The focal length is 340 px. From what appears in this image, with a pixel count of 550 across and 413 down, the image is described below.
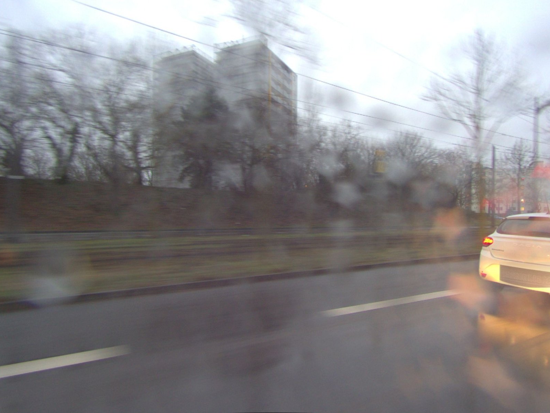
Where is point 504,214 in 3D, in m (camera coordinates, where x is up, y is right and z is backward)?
(-0.13, 3.72, -5.49)

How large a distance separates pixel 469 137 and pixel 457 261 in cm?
978

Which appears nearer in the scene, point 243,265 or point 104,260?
point 243,265

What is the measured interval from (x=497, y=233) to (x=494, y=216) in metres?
0.46

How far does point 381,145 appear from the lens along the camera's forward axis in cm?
1209

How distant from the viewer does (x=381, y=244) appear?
476 inches

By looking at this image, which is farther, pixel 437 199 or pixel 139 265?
pixel 437 199

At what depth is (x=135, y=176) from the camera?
3389 centimetres

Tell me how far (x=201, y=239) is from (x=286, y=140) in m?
16.3

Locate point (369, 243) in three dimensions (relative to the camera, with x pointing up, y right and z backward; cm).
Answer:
(-132, 347, -1242)

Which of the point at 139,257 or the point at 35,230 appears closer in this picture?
the point at 139,257

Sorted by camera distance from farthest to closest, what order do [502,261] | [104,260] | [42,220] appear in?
[42,220], [104,260], [502,261]

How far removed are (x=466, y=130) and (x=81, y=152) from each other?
32.0 meters

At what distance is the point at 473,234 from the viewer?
559cm

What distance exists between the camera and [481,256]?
5369 mm

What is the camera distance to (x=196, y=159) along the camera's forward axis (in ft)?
116

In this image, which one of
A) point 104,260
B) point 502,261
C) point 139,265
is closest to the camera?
point 502,261

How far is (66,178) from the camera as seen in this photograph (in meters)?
29.1

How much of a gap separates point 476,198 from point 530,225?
31.7 ft

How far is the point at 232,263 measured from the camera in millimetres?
7566

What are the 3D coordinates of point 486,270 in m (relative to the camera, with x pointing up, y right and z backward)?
(-0.96, 3.31, -5.29)

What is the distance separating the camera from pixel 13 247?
1063cm

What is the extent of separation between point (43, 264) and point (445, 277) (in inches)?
327
